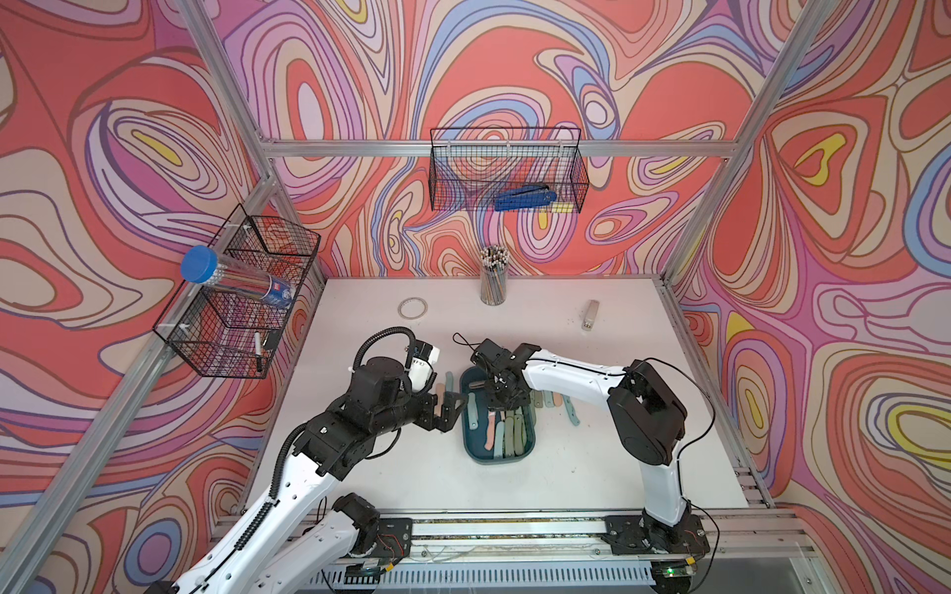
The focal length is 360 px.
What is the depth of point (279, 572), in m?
0.508
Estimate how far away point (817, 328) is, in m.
0.710
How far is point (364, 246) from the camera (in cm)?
117.0
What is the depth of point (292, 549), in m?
0.549
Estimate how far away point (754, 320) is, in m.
0.876
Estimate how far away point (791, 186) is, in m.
0.773
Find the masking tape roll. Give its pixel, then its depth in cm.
(412, 308), 115.1 cm
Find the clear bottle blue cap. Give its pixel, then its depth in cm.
(201, 264), 63.3 cm
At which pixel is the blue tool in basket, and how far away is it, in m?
(542, 195), 0.879 m
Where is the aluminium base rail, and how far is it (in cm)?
(450, 537), 76.0 cm
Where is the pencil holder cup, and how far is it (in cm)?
(494, 260), 101.8 cm
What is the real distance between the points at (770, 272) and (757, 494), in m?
0.505
